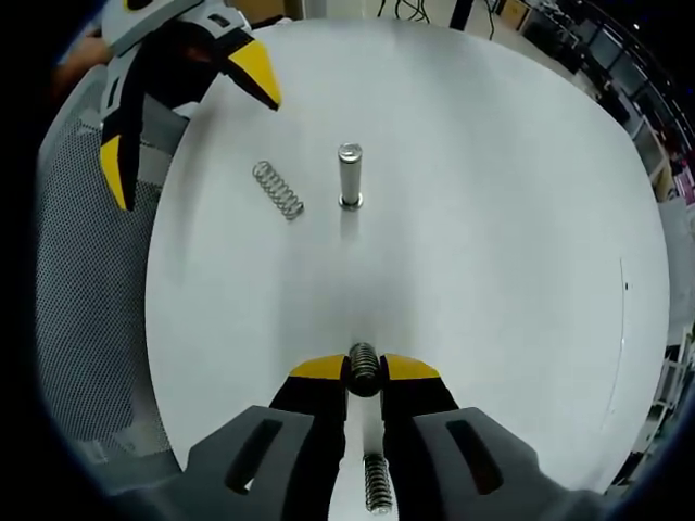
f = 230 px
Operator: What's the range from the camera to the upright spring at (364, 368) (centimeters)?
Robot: Approximately 11 centimeters.
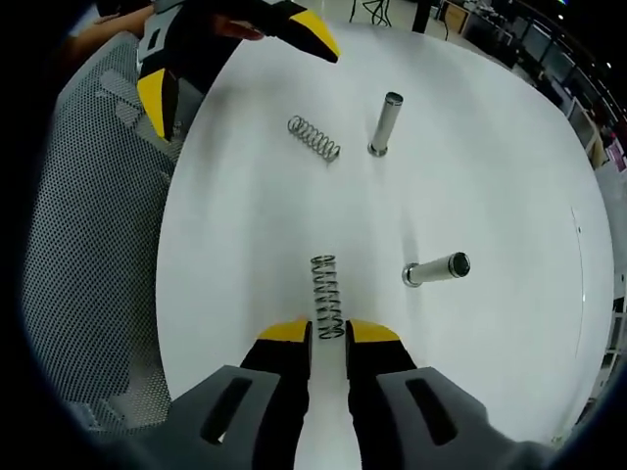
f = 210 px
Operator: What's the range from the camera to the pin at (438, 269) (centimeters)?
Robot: Approximately 9 centimeters.
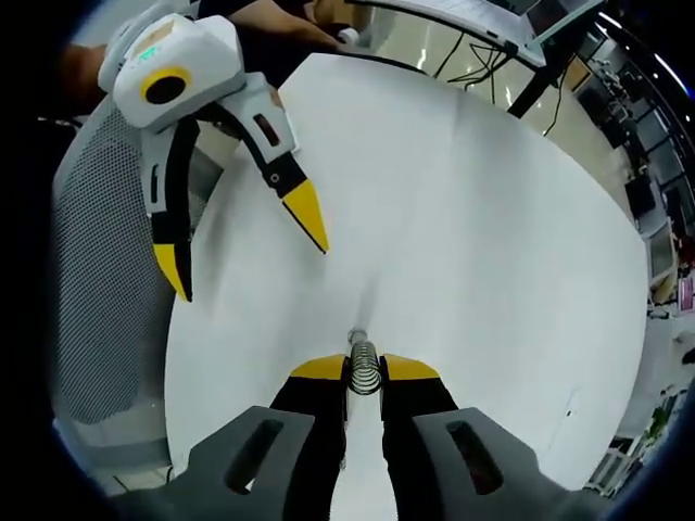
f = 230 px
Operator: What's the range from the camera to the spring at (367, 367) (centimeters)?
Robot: Approximately 11 centimeters.
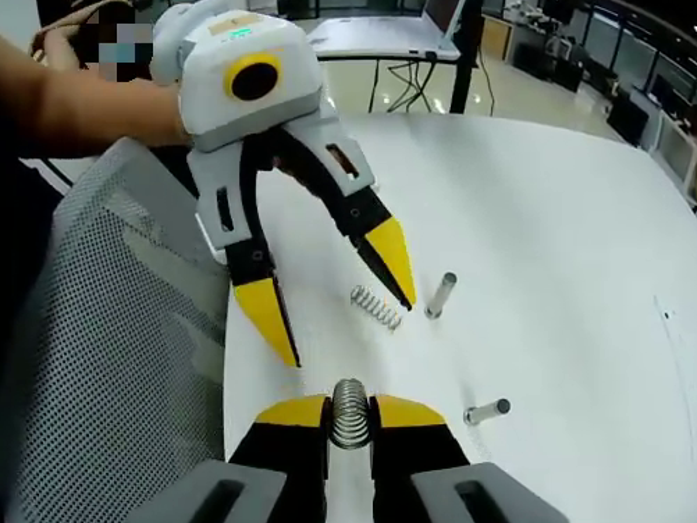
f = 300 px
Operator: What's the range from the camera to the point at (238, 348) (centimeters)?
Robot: Approximately 25 centimeters.
